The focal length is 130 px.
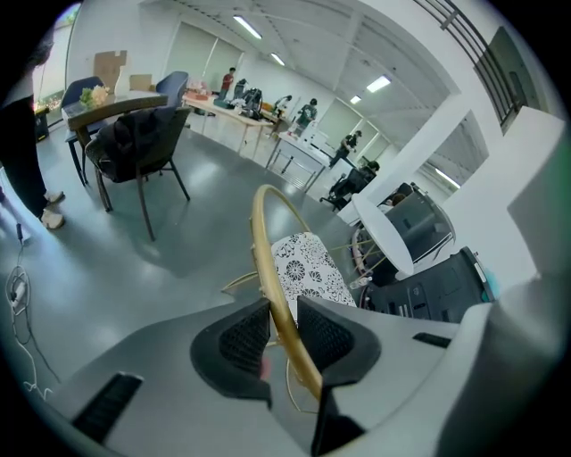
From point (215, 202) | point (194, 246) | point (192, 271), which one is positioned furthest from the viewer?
point (215, 202)

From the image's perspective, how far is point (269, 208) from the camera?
4.312 ft

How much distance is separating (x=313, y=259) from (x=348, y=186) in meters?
2.04

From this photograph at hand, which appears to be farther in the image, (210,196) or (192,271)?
(210,196)

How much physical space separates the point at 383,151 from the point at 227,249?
782.7cm

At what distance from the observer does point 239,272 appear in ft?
2.66

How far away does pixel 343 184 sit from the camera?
212.3 centimetres

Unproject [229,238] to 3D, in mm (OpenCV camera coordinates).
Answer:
(-388, 59, 910)

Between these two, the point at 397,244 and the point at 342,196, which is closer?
the point at 397,244

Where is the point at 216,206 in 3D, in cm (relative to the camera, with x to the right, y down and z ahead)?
(-54.9, -19.2, 100.6)

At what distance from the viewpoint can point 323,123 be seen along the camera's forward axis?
5219 millimetres

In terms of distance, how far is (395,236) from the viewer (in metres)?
0.64

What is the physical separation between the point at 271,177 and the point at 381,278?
183.7 cm

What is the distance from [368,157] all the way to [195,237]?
767.8cm

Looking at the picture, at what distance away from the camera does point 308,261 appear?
434 mm

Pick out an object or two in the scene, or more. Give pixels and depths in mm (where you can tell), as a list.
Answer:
- dark chair (161, 155)
- cushion (307, 267): 418 mm

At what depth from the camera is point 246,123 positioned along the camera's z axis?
53.62 inches

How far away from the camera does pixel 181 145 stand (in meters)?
1.23
